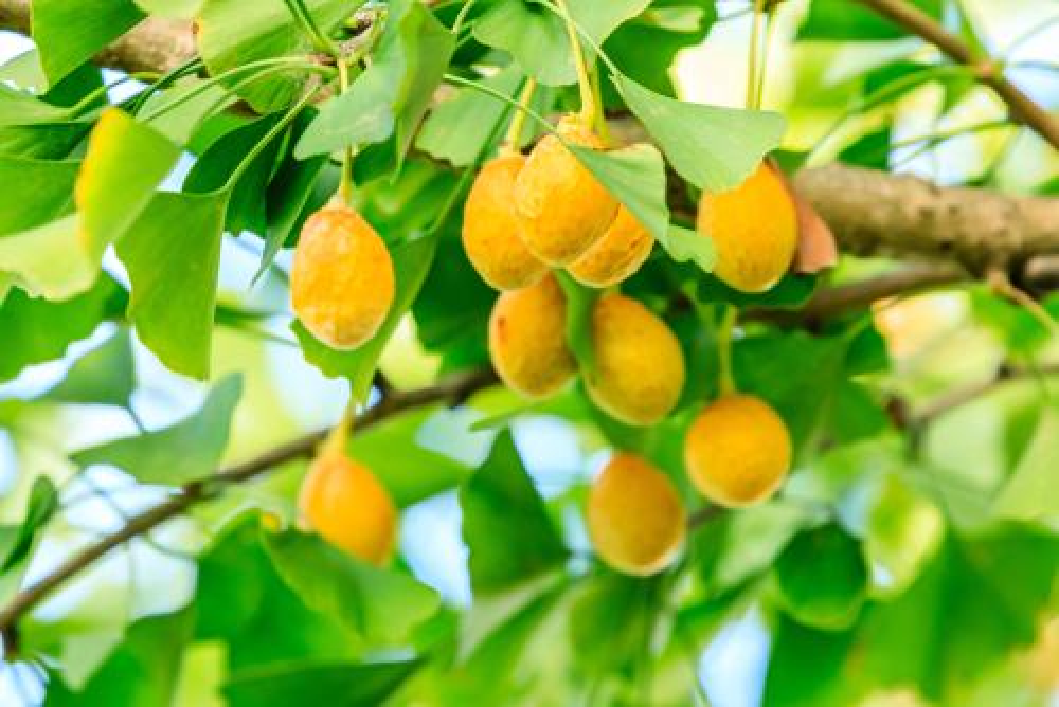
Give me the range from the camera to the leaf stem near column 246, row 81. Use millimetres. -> 583 millimetres
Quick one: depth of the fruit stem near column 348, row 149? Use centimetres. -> 60.1 centimetres
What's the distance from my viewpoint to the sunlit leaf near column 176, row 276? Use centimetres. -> 58.9 centimetres
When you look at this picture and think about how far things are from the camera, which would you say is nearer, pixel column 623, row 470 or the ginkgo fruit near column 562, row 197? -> The ginkgo fruit near column 562, row 197
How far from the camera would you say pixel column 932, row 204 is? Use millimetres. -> 774 millimetres
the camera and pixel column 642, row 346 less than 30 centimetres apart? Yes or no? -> No
